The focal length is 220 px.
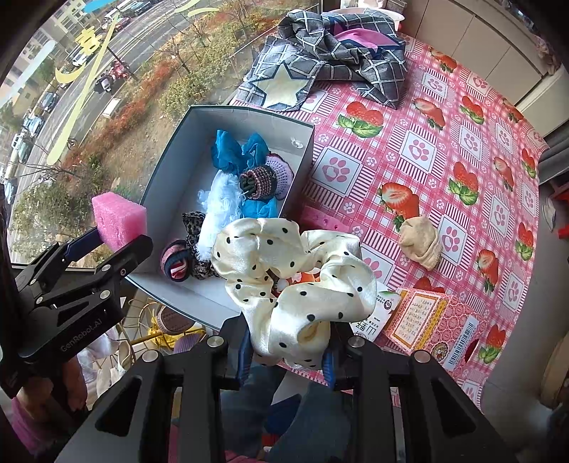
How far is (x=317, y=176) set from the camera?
345 mm

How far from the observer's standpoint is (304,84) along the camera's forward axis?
0.345 metres

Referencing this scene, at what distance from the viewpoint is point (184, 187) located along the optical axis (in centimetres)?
35.2

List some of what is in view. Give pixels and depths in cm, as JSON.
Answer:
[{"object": "pink strawberry-and-paw tablecloth", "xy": [445, 118], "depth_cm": 33.3}, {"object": "knitted sock", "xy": [263, 176], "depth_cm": 27.8}, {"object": "beige sock", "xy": [421, 242], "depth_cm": 28.3}, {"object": "cream polka-dot scrunchie", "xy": [295, 271], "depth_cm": 10.1}, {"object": "pink printed carton", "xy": [434, 324], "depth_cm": 17.3}, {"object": "star", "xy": [281, 87], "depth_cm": 35.0}]

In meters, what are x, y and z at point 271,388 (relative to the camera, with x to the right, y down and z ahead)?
(-0.039, 0.374, 0.482)

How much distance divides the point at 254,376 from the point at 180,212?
0.431 metres

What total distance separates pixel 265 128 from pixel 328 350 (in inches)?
12.33

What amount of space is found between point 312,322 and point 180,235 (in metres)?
0.339

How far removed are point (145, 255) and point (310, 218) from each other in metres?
0.214

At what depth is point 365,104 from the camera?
35.0 centimetres

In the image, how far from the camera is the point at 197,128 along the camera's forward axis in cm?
31.4

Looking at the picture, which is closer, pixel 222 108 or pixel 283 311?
pixel 283 311

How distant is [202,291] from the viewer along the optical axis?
0.333 meters

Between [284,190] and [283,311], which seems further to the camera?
[284,190]

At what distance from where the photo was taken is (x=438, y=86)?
1.117ft

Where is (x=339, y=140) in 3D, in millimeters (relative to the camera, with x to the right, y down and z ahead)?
(93, -181, 348)

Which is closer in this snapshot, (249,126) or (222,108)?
(222,108)

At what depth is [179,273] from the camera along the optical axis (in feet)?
0.970
